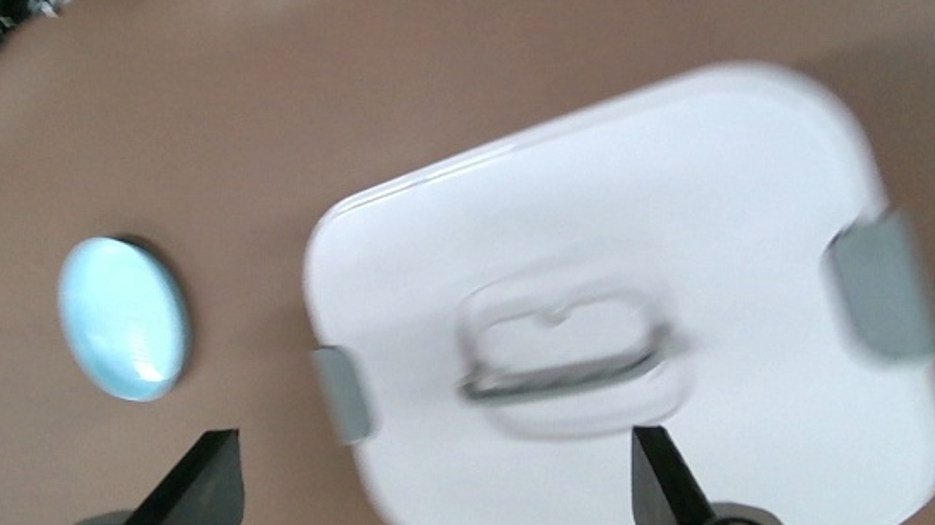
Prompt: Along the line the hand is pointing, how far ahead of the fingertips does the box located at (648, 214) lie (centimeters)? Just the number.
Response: 17.5

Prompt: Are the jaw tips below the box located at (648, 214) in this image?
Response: yes

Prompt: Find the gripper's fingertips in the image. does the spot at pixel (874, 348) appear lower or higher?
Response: higher

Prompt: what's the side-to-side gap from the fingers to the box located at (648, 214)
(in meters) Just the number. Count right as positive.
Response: +0.097

